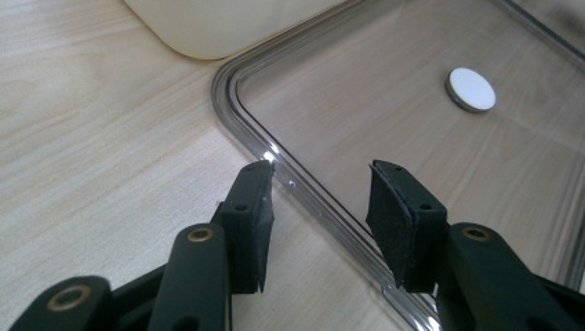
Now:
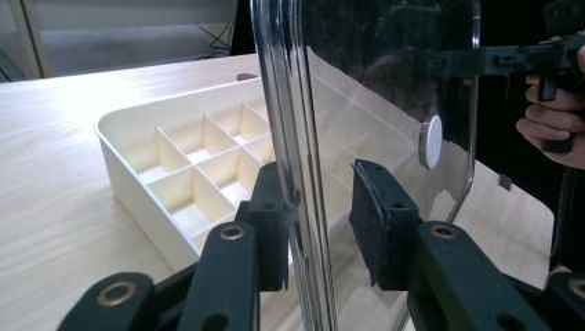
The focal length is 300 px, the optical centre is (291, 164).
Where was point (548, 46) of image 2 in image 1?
out of view
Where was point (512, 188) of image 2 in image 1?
out of view
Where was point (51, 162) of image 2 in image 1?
out of view
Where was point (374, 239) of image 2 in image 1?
on the gripper
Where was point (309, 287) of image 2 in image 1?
moved
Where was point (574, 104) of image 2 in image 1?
out of view
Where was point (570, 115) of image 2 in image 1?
out of view
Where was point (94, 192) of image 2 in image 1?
out of view
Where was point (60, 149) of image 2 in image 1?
out of view
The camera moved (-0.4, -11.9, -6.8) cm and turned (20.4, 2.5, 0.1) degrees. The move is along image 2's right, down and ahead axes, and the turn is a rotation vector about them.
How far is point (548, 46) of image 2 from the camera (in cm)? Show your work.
Match in image 1: out of view, so can't triangulate
Depth by eye ~ 25.8 cm
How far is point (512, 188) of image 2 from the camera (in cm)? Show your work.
Match in image 1: out of view, so can't triangulate
Depth by eye ~ 53.3 cm
